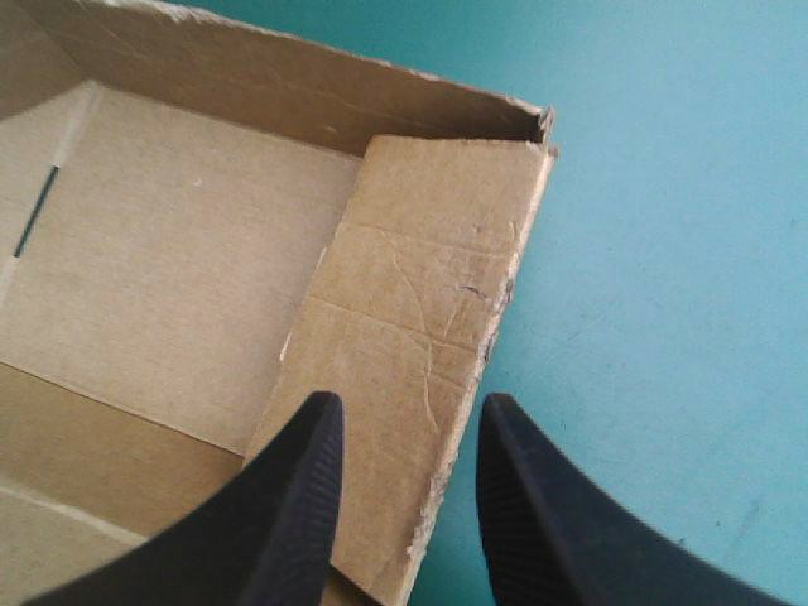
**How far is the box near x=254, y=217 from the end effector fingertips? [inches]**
9.7

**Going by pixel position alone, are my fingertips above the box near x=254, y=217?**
no

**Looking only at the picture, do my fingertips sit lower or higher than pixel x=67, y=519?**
higher

